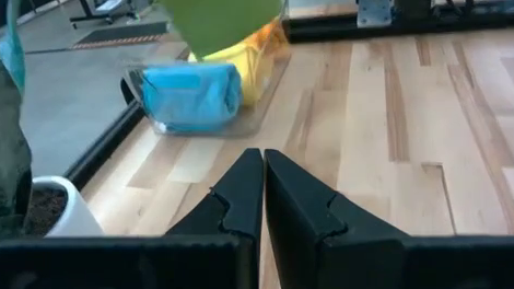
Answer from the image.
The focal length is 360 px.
- Looking at the frame, which way is the white pot at pixel (x=77, y=224) from the towel at pixel (x=190, y=93), up or down?
- down
- Which way, left or right, should the towel at pixel (x=190, y=93) be dragged across the image to reach the white pot at pixel (x=77, y=224)?
- left
- Is the towel at pixel (x=190, y=93) thinner than 0.1 m in width? True or false?
- true
- From the camera's point of view, does the white pot at pixel (x=77, y=224) need to move closer or farther to get to the towel at pixel (x=190, y=93)?
- farther
